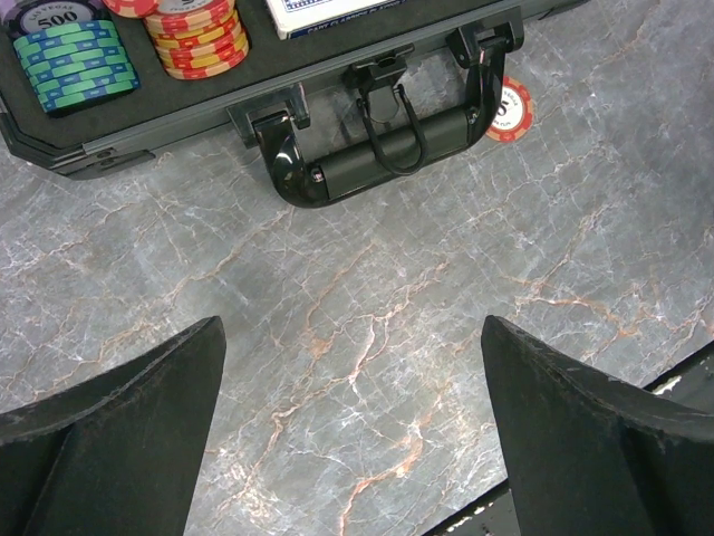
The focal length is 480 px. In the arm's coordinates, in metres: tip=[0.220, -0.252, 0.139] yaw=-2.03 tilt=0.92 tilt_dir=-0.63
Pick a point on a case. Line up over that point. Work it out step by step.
Case: pixel (86, 144)
Going straight down, the gripper lands at: (306, 306)
Error right in the picture ≈ -0.098 m
Error up in the picture ≈ 0.072 m
Picture right, in the arm's axes = (cos(yaw), sin(yaw)) = (cos(-2.03), sin(-2.03)) = (-0.443, -0.896)
Picture up, in the arm's axes = (-sin(yaw), cos(yaw)) = (0.896, -0.443)
Move = error right × picture right + error up × picture up = -0.098 × (-0.443, -0.896) + 0.072 × (0.896, -0.443) = (0.108, 0.056) m
Goal = tip + move = (0.220, -0.252) + (0.108, 0.056) = (0.328, -0.196) m
Distance to move = √(0.108² + 0.056²) = 0.122 m
Lined up already (within 0.02 m)? 0.122 ≥ 0.02, so no
